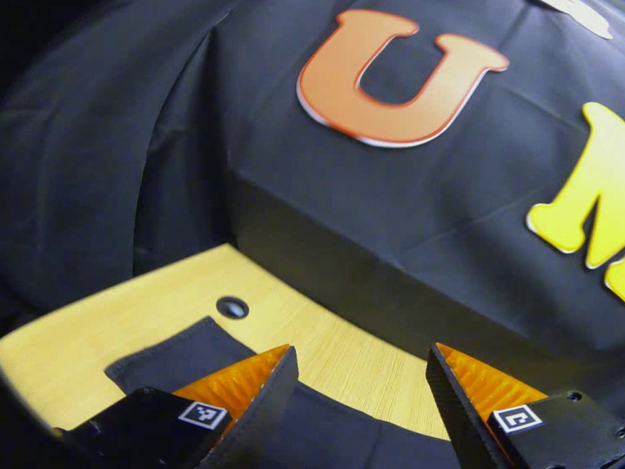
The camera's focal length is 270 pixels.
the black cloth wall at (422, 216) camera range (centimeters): 34.0
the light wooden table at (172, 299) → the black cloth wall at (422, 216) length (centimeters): 38.8
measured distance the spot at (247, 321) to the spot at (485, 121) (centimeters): 47.6
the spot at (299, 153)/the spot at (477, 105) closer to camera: spot at (477, 105)
